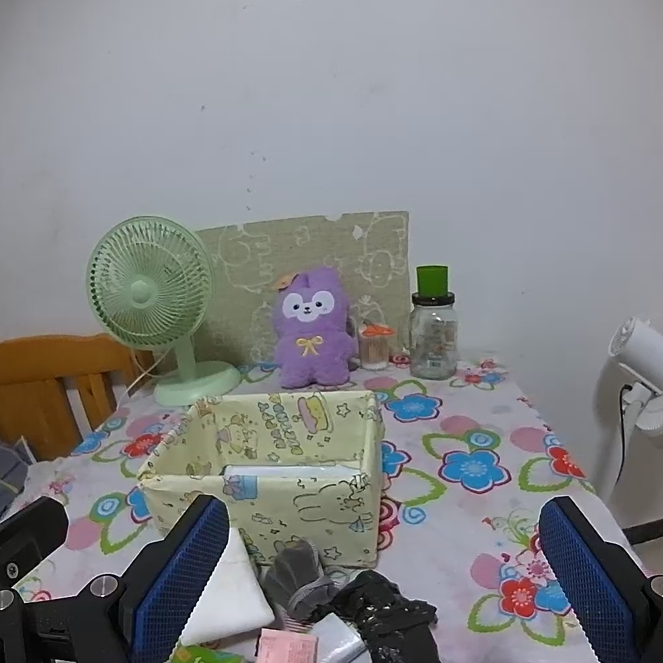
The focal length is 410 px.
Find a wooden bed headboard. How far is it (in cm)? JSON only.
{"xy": [39, 362], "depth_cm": 73.2}
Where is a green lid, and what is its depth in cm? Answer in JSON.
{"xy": [431, 279], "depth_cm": 62.4}
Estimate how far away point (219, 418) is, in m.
0.421
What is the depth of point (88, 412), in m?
0.796
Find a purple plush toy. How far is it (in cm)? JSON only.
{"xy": [314, 348], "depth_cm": 65.8}
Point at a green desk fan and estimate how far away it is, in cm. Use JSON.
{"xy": [149, 270], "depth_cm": 50.9}
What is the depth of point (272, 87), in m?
0.588
